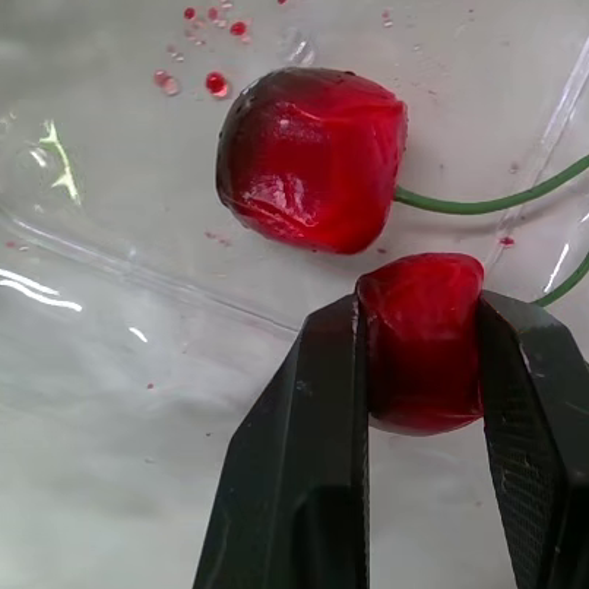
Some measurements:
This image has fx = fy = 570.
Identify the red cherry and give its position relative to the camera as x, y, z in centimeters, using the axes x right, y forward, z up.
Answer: -0.8, 8.8, 1.9
